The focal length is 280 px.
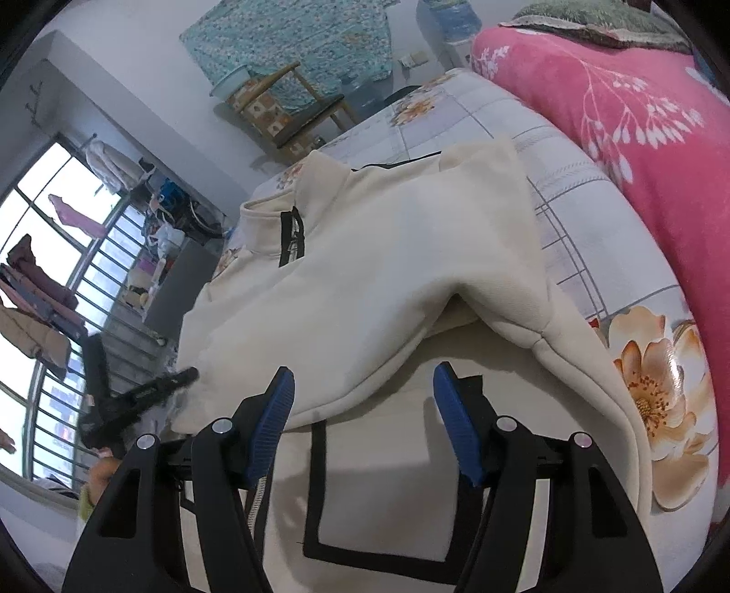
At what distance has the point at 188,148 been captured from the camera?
1255 millimetres

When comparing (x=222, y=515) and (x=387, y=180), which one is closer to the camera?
(x=222, y=515)

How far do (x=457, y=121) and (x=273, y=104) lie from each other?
5.505ft

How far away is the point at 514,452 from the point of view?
0.199ft

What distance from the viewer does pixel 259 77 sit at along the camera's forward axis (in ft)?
4.29

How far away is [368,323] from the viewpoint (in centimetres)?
18.6

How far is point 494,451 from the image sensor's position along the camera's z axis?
0.216 ft

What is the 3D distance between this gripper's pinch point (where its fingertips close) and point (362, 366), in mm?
39

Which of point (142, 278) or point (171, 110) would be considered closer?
point (171, 110)

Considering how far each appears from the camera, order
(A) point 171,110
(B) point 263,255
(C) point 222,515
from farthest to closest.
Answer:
1. (A) point 171,110
2. (B) point 263,255
3. (C) point 222,515

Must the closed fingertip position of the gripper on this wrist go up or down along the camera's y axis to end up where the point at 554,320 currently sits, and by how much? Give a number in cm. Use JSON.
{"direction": "up", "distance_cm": 2.7}

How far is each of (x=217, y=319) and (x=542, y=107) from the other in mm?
505

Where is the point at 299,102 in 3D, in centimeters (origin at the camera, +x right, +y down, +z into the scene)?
(-41.6, -132.9, 150.4)

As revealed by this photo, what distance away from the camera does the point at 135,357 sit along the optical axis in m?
1.79

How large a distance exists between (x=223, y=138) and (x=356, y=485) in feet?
6.47

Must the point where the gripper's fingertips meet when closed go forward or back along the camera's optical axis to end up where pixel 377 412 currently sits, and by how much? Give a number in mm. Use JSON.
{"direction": "forward", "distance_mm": 42}

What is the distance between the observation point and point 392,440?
0.510 ft

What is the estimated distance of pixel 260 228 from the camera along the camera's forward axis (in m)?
0.34

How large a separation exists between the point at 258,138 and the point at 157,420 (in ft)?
6.96

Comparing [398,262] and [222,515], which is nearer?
[222,515]

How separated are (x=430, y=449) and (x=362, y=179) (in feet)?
0.93

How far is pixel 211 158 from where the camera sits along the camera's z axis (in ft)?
4.48

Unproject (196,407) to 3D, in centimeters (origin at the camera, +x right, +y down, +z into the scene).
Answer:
(-19.2, 12.4, 26.9)

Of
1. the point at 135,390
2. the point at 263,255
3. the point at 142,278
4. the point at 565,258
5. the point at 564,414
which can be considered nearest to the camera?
the point at 564,414

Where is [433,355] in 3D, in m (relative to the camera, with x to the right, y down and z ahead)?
(0.045, 0.034, 0.170)

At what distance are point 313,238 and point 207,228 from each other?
1.94 metres

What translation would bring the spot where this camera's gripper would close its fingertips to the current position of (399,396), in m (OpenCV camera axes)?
(0.023, 0.023, 0.039)
